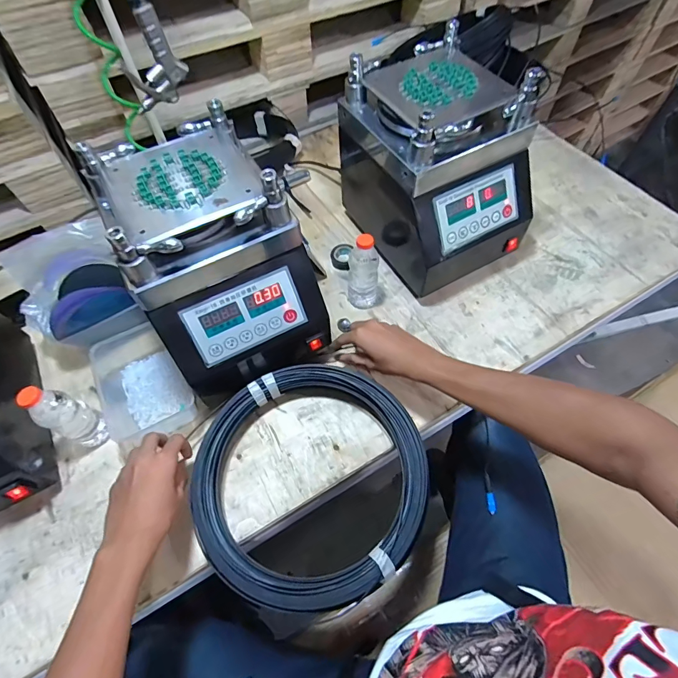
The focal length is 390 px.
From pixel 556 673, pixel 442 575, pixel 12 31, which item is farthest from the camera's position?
pixel 12 31

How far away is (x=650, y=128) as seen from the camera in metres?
1.724

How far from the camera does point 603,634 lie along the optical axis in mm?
235

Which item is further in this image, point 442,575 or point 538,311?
point 538,311

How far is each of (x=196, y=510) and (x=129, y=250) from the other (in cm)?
33.0

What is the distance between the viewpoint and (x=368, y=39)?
1.043 meters

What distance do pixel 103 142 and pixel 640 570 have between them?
1294 mm

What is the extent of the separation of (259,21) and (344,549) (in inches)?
55.19

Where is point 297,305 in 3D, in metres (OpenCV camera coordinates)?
(-0.059, -0.047, 0.554)

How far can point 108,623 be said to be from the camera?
0.334 metres

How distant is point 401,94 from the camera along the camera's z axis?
56.1 centimetres

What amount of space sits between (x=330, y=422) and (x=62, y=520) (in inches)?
15.73

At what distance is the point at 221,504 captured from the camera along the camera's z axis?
0.539 m

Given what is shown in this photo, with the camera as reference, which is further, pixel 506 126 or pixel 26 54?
pixel 26 54

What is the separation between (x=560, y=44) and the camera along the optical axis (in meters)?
1.334

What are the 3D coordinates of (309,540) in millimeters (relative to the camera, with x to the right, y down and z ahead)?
(-90, 624, 1211)

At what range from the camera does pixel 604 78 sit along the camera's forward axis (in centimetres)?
163.5

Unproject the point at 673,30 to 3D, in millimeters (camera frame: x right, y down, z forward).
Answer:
(1557, -1435, 1822)

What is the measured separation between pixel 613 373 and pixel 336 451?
1.383 meters

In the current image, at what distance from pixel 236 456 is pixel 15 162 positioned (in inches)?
31.32

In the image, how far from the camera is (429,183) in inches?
22.07

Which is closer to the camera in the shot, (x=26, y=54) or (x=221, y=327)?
(x=221, y=327)

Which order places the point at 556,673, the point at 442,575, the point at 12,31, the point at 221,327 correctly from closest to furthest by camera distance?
the point at 556,673 < the point at 221,327 < the point at 442,575 < the point at 12,31
